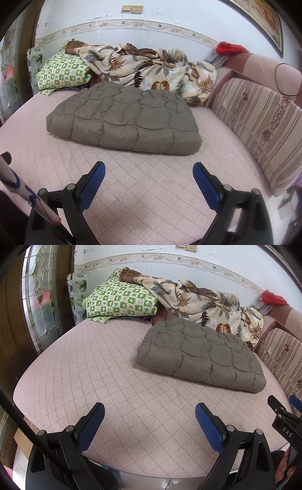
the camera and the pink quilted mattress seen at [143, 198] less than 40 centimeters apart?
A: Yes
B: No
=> A
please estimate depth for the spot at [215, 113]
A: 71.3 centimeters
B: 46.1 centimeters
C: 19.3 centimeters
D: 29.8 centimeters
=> A
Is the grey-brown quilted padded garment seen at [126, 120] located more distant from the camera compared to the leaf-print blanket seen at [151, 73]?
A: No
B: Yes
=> A
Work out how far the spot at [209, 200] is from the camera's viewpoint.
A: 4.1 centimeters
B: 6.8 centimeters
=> B
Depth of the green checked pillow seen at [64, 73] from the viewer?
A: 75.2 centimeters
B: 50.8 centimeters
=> B
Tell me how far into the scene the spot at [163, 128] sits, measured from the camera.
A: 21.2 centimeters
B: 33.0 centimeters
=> B
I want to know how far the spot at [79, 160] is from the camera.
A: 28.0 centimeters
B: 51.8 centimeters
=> A
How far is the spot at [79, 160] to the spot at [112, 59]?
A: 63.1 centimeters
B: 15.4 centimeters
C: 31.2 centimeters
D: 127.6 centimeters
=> A
